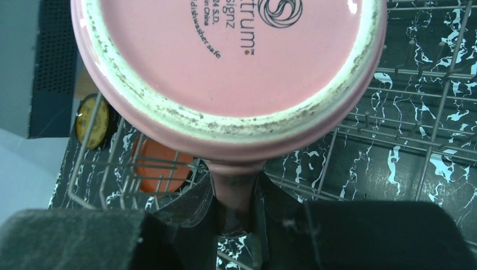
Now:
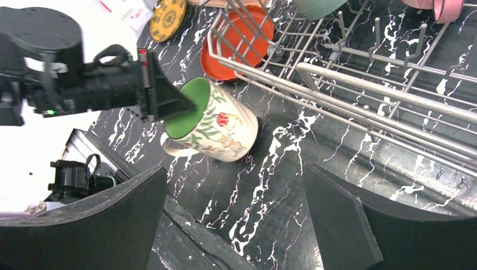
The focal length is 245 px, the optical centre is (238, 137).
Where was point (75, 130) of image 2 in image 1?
hidden
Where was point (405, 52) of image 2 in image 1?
[308, 164]
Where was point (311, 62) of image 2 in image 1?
hidden
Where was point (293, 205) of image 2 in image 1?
out of view
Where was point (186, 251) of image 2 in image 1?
out of view
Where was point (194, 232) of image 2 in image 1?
out of view
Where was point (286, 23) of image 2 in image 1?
hidden
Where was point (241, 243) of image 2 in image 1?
out of view
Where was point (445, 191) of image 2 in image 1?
out of view
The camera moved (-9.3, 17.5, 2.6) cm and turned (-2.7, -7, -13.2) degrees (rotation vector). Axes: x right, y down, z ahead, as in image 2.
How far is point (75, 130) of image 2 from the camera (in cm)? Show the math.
Match in image 1: hidden, so can't triangulate
Estimated depth: about 78.4 cm
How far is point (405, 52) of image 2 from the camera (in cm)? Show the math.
Match in image 1: (308, 164)
Lens distortion: small
With the camera's turn undone = (308, 164) rotated by (2.7, 7, 13.2) degrees = (334, 173)
Parallax in y = 173 - 52 = 121 px
Pixels from centre = 173 - 137 = 36 px
Depth = (focal length * move down - pixels from centre * move ahead) / parallax = (245 * 17.5 - 36 * 2.6) / 121 = (4287.5 - 93.6) / 121 = 4193.9 / 121 = 34.7 cm
